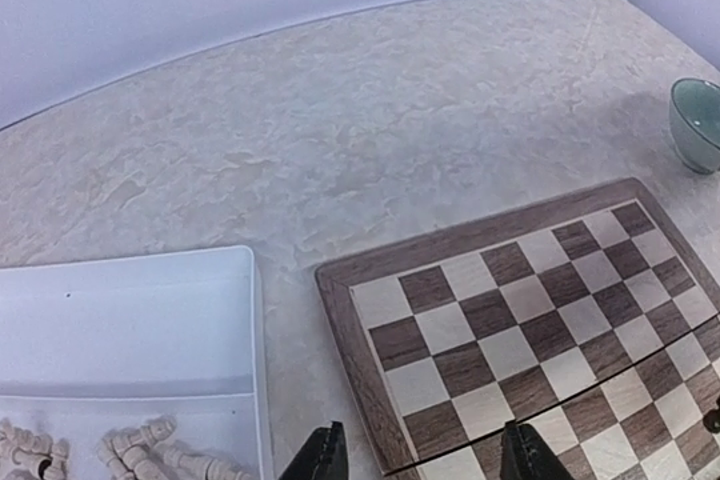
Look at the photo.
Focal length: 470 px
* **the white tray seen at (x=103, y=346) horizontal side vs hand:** left
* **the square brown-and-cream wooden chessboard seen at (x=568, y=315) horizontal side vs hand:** right
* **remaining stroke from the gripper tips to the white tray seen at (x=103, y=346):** 15 cm
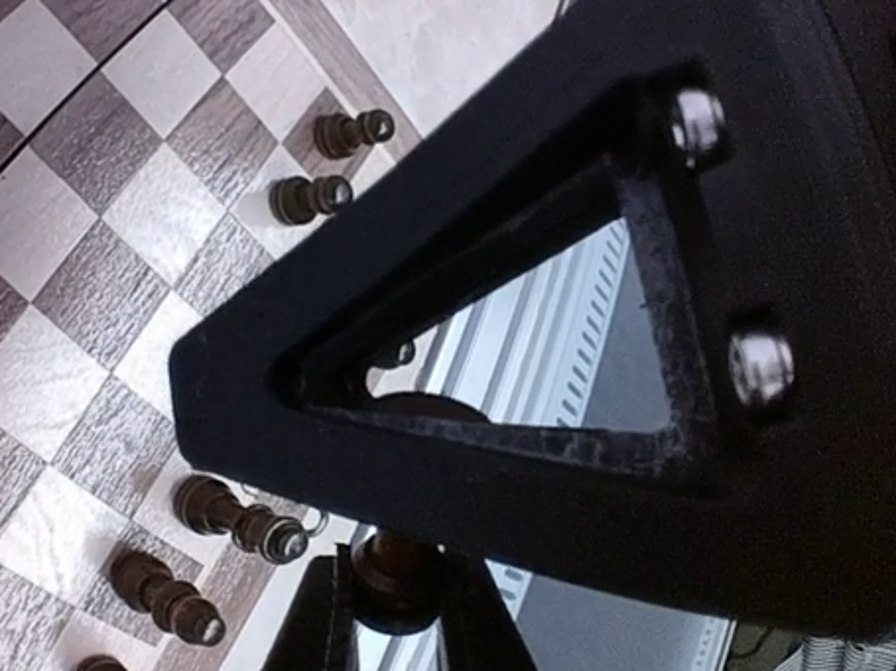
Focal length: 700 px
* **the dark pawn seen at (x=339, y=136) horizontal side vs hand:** left
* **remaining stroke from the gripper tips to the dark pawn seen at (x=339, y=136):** 16 cm
